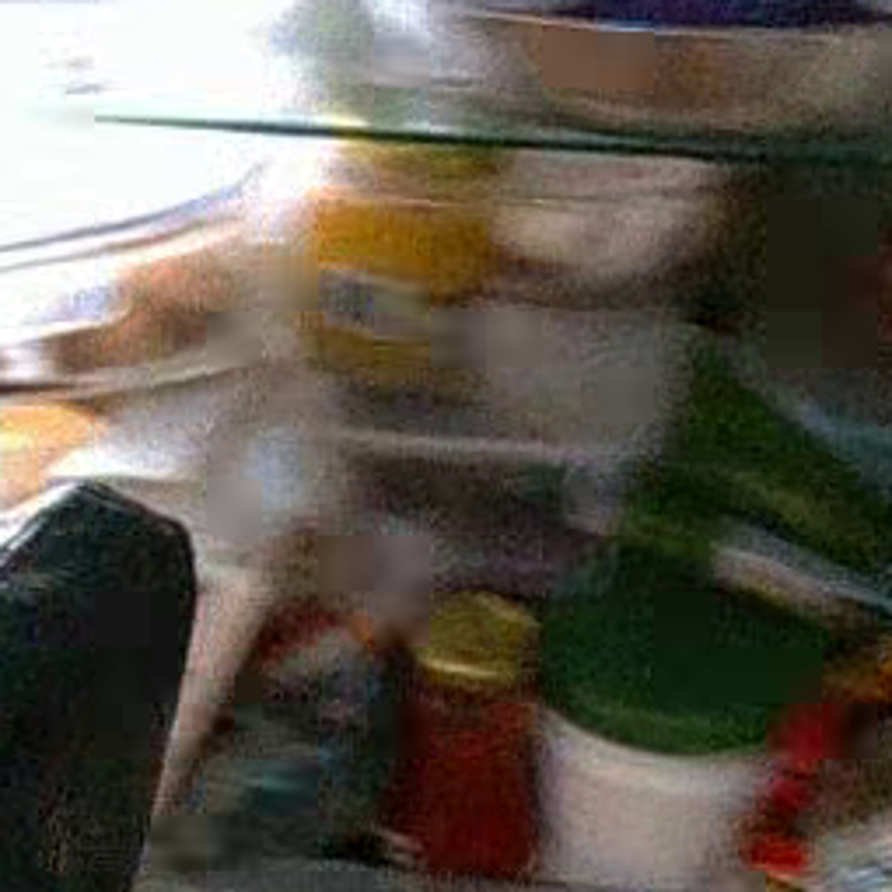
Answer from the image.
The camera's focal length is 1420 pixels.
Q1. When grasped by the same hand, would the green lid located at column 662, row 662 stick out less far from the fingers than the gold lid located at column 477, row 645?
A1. No

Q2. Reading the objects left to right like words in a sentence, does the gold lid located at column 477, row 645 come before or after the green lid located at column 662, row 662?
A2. Before

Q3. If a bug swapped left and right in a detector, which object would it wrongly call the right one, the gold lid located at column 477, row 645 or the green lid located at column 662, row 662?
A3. The gold lid

